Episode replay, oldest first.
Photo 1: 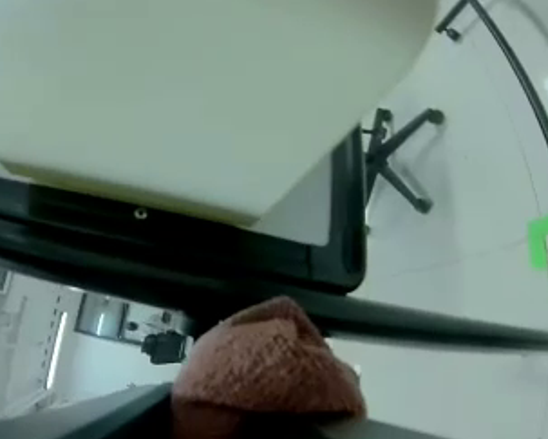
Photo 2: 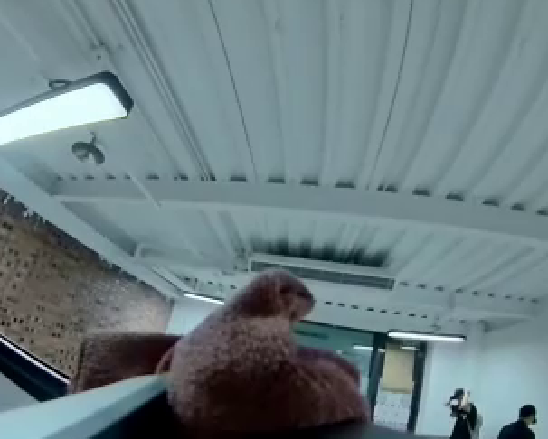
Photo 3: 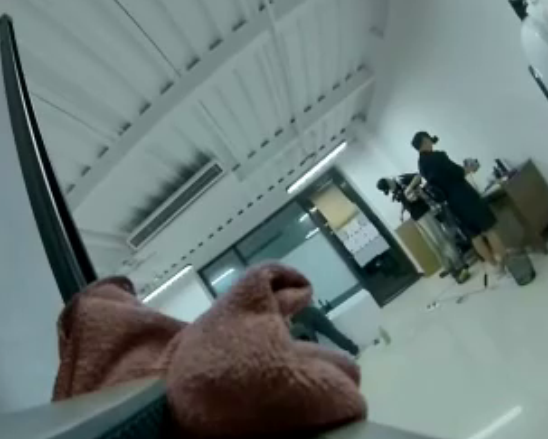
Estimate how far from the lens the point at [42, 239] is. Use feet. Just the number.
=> 0.4
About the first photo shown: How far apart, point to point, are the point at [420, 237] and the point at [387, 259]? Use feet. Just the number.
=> 0.7
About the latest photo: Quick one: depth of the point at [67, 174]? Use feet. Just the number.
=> 5.8
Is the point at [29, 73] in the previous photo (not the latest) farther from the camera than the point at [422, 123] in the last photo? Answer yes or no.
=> No.
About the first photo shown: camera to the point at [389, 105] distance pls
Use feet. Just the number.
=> 4.7
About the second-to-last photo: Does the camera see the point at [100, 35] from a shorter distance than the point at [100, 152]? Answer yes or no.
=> Yes.
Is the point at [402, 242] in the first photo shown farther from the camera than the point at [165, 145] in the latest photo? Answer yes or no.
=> No.
